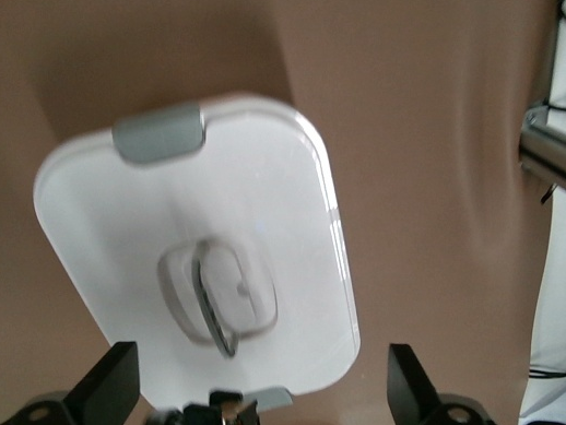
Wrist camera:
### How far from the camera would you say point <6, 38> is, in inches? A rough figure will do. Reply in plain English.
Close to 16 inches.

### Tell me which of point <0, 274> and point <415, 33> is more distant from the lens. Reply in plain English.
It would be point <0, 274>.

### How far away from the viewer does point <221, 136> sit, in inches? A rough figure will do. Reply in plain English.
Roughly 12 inches from the viewpoint.

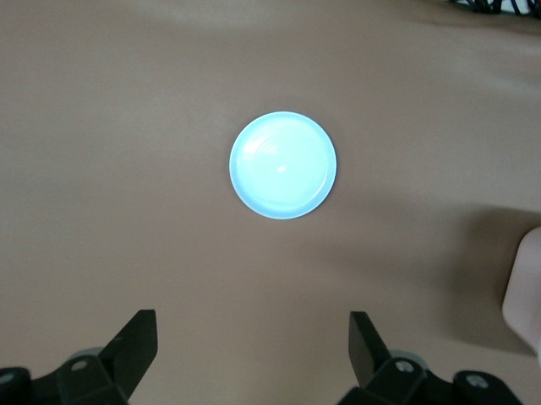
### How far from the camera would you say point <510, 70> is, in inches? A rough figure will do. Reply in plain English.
Close to 21 inches.

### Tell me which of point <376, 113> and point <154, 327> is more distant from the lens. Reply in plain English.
It would be point <376, 113>.

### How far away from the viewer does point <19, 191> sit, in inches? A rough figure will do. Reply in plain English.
Roughly 25 inches from the viewpoint.

